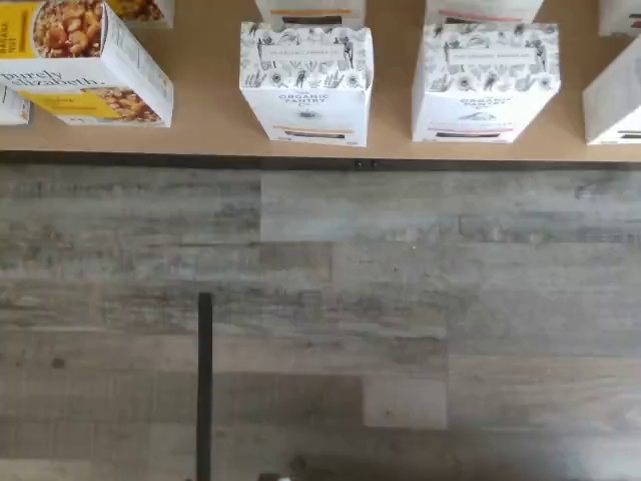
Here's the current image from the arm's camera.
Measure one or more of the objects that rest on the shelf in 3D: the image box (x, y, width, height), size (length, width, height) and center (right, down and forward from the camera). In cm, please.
white patterned box: [413, 23, 148, 120], [12.4, 6.5, 18.5], [15.9, -15.1, 63.9] cm
white patterned box: [239, 23, 135, 123], [12.3, 6.4, 19.1], [-0.7, -15.3, 64.9] cm

